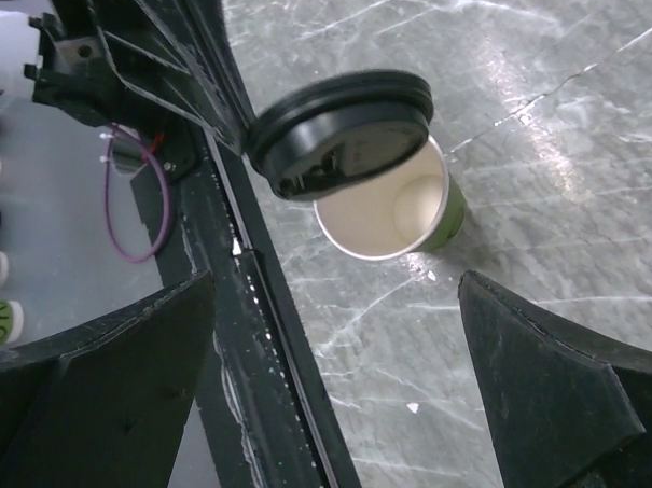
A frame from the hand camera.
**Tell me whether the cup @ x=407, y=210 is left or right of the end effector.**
Pretty sure it's right.

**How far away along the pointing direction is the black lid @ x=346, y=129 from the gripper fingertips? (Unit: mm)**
The black lid @ x=346, y=129 is 49 mm ahead.

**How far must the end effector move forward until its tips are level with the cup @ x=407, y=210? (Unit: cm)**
16.3 cm in the pointing direction.

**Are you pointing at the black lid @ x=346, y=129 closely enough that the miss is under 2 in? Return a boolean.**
true

